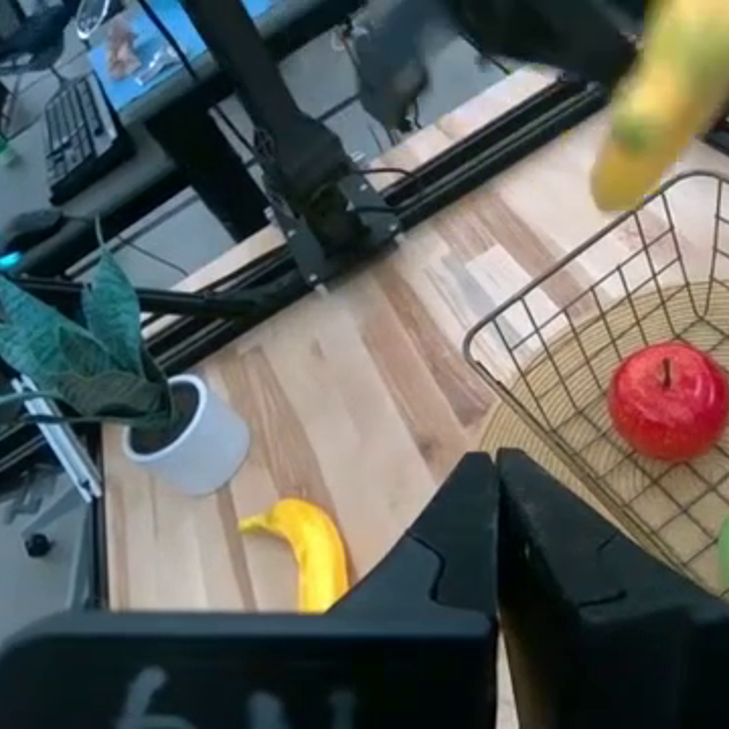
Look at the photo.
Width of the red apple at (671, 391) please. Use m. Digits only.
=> 0.081
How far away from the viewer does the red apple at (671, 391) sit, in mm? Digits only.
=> 437
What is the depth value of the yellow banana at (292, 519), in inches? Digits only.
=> 21.9
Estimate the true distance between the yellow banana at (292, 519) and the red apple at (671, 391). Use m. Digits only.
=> 0.321
